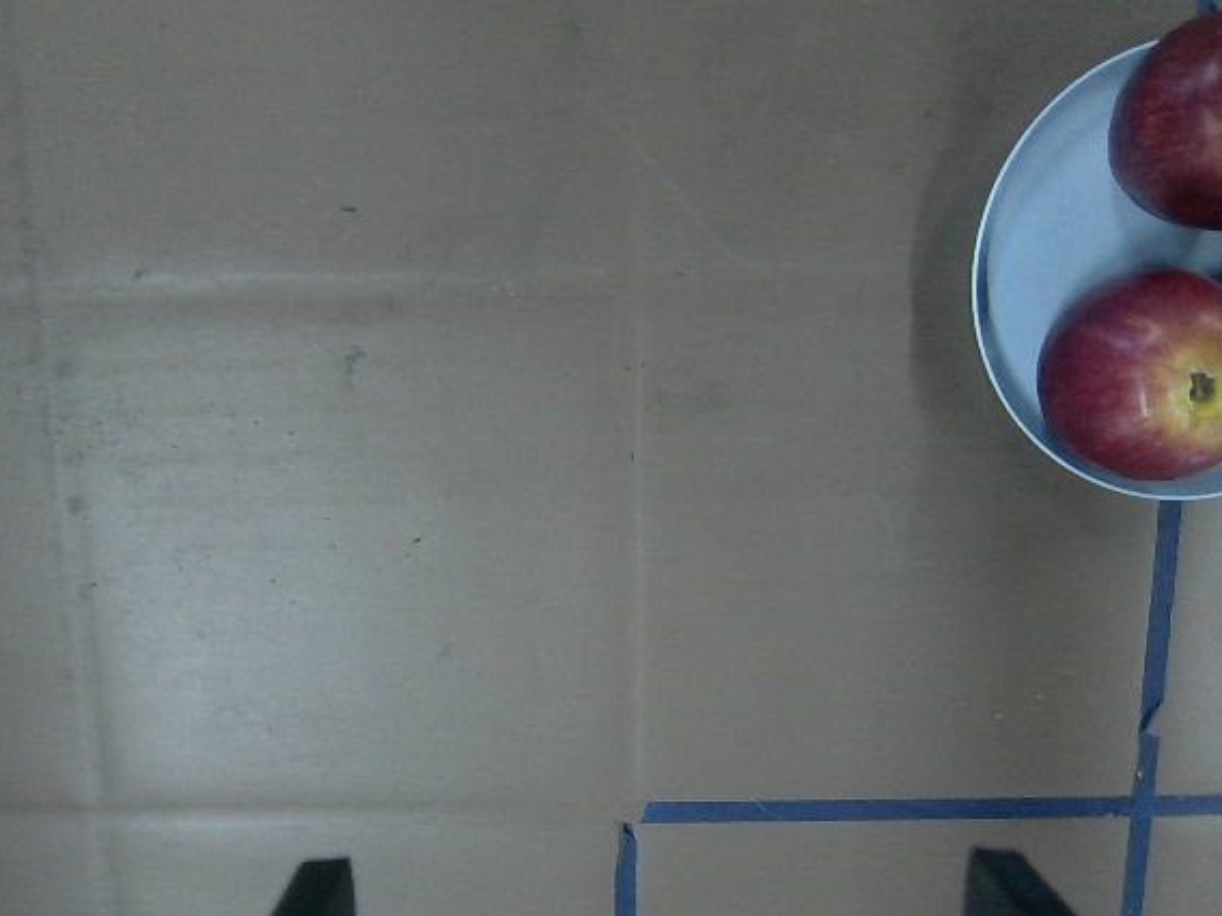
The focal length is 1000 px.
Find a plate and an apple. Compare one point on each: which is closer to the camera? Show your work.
Plate: at (1061, 231), depth ≈ 40.9 cm
Apple: at (1151, 365), depth ≈ 35.5 cm
Comparison: 35.5 < 40.9
Closer: apple
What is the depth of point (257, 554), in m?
0.436
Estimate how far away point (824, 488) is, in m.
0.432
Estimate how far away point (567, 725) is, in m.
0.449
